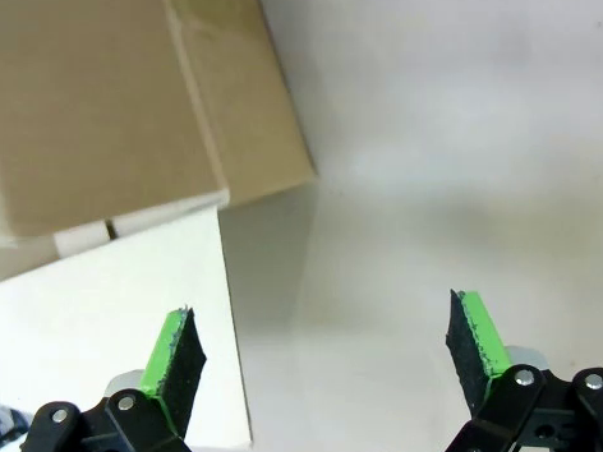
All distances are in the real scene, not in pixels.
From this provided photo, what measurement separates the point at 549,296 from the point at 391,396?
0.460 ft

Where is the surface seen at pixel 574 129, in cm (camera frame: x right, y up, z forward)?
(15.6, 5.4, 23.3)

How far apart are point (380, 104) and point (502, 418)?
0.767 ft

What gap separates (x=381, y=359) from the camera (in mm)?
329

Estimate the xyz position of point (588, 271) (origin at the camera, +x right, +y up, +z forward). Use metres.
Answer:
(0.173, -0.029, 0.246)

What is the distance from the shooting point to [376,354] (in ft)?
1.084

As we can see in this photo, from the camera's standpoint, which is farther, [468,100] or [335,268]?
[335,268]

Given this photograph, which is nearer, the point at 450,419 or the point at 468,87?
the point at 468,87

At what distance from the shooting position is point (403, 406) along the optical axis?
1.082 feet

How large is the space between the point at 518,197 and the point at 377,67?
0.119m

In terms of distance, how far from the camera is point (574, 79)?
0.225m

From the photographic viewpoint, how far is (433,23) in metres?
0.256

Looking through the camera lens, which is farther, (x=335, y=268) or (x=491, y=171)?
(x=335, y=268)

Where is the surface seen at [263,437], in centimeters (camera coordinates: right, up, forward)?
(-3.5, -19.9, 40.9)

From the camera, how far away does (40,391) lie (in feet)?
1.136

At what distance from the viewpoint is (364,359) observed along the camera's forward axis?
13.22 inches

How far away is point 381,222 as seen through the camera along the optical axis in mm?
305

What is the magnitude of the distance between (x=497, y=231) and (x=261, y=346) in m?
0.212

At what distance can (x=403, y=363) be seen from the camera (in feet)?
1.053

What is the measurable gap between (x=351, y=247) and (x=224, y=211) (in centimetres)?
10.7

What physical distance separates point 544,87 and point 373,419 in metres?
0.270
